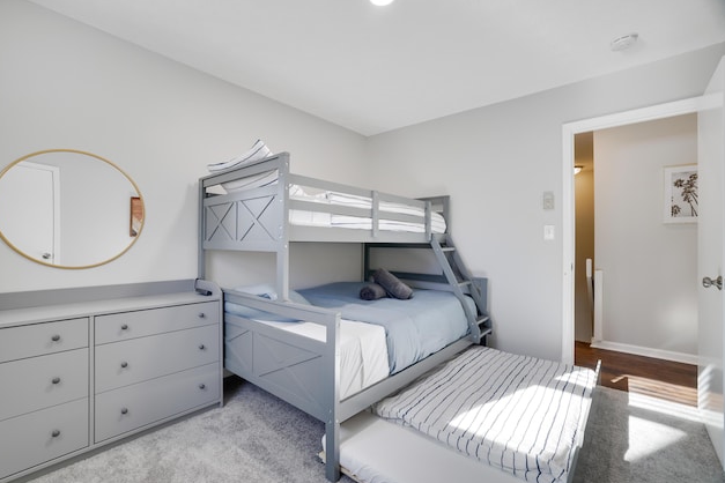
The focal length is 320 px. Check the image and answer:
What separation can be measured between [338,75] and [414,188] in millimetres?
1529

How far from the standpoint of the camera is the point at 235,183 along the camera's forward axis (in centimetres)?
219

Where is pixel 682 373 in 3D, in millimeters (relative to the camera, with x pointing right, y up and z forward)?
(2860, -1183, 2839)

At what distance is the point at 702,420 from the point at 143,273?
3.88 m

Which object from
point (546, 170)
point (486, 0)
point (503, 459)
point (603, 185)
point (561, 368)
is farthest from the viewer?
point (603, 185)

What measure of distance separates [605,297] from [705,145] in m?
2.15

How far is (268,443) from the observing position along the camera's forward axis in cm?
185

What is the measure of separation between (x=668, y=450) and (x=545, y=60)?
2.61 meters

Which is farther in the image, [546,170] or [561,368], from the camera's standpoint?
[546,170]

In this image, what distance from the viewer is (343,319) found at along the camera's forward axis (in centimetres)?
214

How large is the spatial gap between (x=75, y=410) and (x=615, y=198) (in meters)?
4.91

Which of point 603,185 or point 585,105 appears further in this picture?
point 603,185

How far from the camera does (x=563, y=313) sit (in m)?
2.70

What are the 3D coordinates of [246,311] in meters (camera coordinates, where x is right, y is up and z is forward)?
(-0.79, -0.48, 2.16)

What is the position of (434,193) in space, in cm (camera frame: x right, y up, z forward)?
(79, 53, 351)

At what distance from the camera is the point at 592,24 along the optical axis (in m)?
1.97

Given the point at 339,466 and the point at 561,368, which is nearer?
the point at 339,466

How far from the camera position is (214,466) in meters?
1.65

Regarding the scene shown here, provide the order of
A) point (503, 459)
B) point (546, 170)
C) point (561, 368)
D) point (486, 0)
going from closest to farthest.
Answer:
1. point (503, 459)
2. point (486, 0)
3. point (561, 368)
4. point (546, 170)

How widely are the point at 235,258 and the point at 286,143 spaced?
4.01ft

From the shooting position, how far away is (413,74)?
2555 mm

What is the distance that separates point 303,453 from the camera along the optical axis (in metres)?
1.76

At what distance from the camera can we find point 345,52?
2.26 meters
